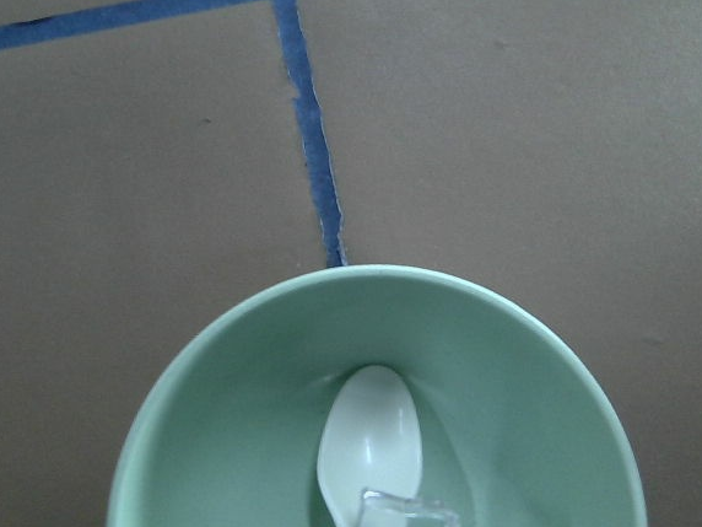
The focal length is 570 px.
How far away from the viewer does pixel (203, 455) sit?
Around 16.5 centimeters.
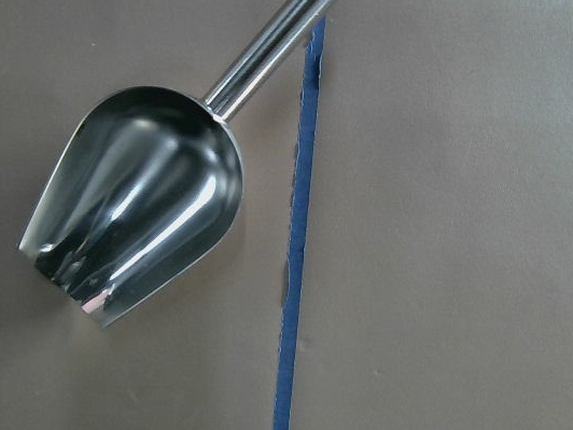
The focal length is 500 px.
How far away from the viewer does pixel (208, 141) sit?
Around 26.4 centimeters.
